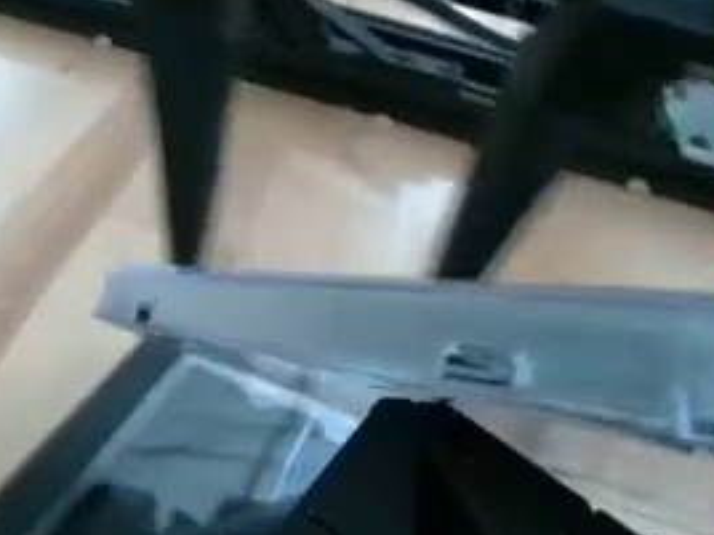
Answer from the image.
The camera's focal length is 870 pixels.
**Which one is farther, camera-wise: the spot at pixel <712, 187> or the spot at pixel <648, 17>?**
the spot at pixel <712, 187>

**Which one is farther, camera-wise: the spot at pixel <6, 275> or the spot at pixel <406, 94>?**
the spot at pixel <406, 94>

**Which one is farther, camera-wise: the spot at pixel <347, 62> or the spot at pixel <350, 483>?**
the spot at pixel <347, 62>

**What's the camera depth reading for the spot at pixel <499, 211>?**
163 mm

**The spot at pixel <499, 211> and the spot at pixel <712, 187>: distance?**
246 mm

